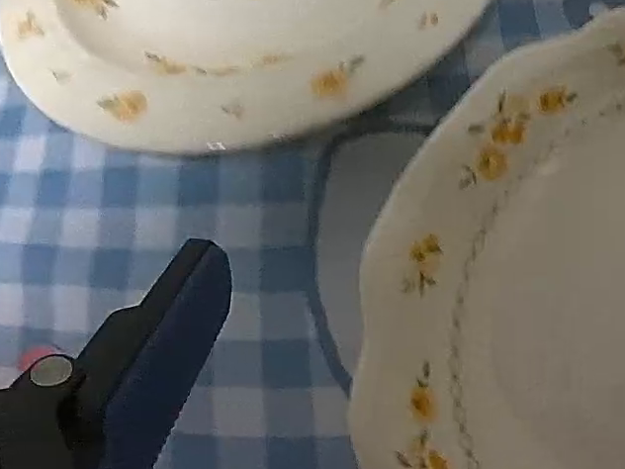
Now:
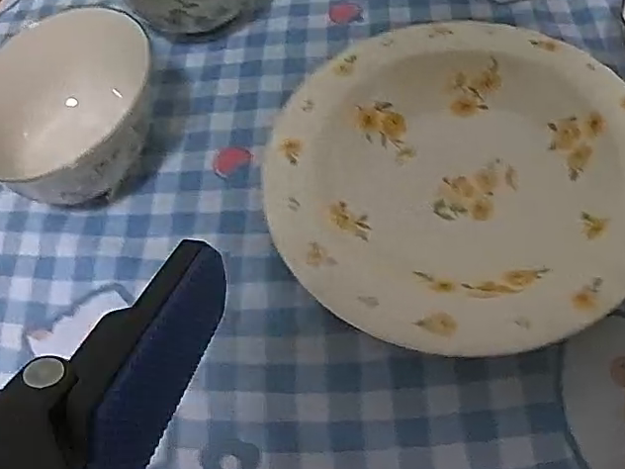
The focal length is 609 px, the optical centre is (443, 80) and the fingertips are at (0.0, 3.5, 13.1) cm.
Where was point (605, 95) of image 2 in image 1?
out of view
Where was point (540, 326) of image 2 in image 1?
[256, 115]
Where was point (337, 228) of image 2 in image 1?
[74, 3]
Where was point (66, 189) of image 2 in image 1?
out of view
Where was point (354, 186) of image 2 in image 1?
out of view
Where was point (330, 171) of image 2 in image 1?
out of view
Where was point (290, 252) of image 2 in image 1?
[4, 26]
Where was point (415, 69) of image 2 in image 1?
out of view
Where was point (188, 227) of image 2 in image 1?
out of view
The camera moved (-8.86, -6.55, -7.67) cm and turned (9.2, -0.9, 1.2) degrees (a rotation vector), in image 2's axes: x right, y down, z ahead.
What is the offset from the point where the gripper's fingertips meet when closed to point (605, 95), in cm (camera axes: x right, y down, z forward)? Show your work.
Same point in image 1: out of view, so can't triangulate
Depth ≈ 33.2 cm
Right of the camera ≈ 9.1 cm
Down from the camera ≈ 0.8 cm
From the fingertips = (right, down, depth) - fingertips = (9.1, 0.8, 33.2) - (0.0, 3.5, 13.1) = (9.1, -2.7, 20.1) cm
Would closing now pinch that exact spot? no
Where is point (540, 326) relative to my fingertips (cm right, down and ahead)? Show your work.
Same point in image 1: (256, 115)
Lens distortion: significant, but it mostly cancels in the depth
Without the rotation = (256, 115) rotated by (-9.2, 0.9, -1.2) degrees = (264, 218)
Disparity in x = 264 - 540 = -276 px
Pixels from centre = 264 - 443 = -179 px
Depth = (focal length × move right - pixels from centre × move ahead) / disparity = (609 × (-8.86) - (-179) × (-7.67)) / (-276) = (-5395.74 - 1372.93) / (-276) = -6768.67 / (-276) = 24.5 cm
Right of the camera ≈ 4.2 cm
Down from the camera ≈ 10.6 cm
From the fingertips = (right, down, depth) - fingertips = (4.2, 10.6, 24.5) - (0.0, 3.5, 13.1) = (4.2, 7.1, 11.4) cm
Would closing now pinch that exact spot? no
